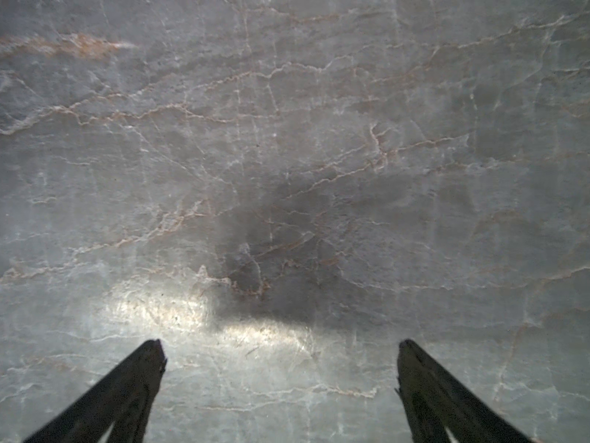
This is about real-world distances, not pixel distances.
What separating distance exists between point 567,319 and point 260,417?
17.2 cm

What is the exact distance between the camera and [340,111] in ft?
0.420

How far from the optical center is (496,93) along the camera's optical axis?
0.437ft

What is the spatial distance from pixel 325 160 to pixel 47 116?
0.145 m

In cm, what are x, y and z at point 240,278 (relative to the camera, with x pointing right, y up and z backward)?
(-2.9, -2.8, -13.1)

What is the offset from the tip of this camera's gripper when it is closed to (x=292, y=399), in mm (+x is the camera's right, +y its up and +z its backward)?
(5, -42, -42)

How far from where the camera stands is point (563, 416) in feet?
0.493

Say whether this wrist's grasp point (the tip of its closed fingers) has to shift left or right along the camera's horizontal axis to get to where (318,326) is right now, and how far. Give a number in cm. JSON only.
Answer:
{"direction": "right", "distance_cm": 1.9}

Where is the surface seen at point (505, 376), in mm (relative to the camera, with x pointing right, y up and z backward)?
(113, -78, -146)

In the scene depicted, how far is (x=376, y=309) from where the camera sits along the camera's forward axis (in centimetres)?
13.8

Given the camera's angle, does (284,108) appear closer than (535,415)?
Yes

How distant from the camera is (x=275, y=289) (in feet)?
0.435

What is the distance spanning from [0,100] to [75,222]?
2.71 inches

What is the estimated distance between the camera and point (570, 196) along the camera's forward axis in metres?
0.141

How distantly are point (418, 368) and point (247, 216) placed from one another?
0.300ft

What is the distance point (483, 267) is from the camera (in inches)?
5.52

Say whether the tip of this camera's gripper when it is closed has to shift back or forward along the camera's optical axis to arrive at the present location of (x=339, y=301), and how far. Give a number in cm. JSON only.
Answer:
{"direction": "forward", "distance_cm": 4.0}

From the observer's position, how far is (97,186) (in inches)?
4.79

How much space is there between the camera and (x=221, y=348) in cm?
13.3

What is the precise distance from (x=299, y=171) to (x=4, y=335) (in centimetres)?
17.9

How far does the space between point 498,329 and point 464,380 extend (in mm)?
32

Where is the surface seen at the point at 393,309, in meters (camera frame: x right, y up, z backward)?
(0.052, -0.043, -0.138)

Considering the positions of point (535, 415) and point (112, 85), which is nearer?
point (112, 85)

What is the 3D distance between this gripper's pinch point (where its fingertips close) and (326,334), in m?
0.047
